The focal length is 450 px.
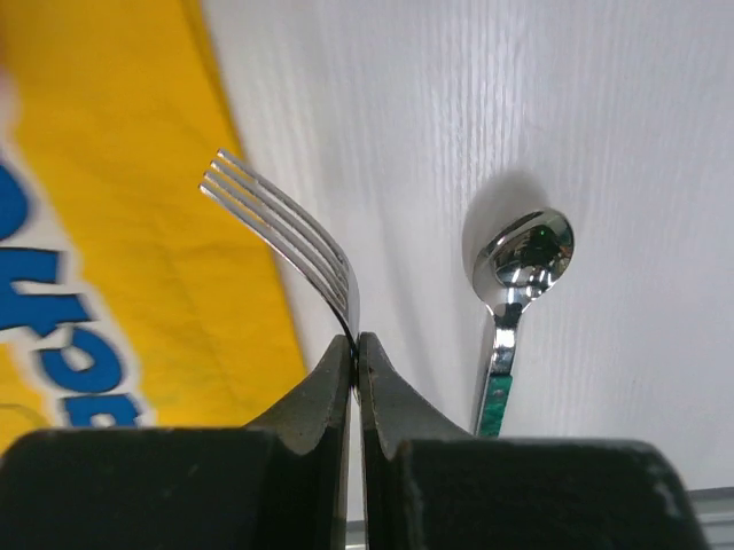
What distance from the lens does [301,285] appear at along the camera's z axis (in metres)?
0.211

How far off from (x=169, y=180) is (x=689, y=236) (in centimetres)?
22.9

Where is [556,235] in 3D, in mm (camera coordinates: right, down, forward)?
(73, -17, 173)

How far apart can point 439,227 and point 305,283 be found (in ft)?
0.219

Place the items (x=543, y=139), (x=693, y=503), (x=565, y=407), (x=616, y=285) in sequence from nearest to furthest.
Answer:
(x=543, y=139), (x=616, y=285), (x=565, y=407), (x=693, y=503)

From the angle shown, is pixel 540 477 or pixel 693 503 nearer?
pixel 540 477

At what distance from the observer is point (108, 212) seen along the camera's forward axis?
0.617 ft

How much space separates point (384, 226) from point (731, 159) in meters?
0.146

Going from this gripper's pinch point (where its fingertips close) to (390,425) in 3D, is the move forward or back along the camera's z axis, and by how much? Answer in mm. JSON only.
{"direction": "back", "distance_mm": 73}

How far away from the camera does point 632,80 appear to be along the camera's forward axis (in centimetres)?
16.7

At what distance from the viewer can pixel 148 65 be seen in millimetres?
159

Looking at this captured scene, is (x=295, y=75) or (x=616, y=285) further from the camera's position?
(x=616, y=285)

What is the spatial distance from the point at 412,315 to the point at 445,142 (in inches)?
3.34

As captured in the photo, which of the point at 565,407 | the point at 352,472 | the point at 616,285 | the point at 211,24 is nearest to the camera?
the point at 352,472

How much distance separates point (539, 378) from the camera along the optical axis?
0.808ft

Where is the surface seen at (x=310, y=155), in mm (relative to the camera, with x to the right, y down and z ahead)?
(-23, -49, 179)

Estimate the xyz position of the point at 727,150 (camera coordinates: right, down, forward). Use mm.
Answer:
(148, -53, 182)

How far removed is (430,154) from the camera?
180 millimetres

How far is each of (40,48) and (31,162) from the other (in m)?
0.044

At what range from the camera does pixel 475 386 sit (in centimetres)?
24.8

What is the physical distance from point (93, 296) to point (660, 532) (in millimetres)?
233

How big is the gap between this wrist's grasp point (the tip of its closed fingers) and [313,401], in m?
0.060

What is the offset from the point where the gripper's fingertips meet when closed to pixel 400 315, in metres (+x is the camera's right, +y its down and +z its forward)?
(0.020, -0.002, 0.072)

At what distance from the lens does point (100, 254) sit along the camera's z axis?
0.650 ft

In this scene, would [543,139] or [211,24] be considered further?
[543,139]

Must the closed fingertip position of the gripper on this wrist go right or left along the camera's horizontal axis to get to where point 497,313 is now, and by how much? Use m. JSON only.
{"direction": "right", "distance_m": 0.065}

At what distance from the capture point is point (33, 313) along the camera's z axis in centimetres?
21.4
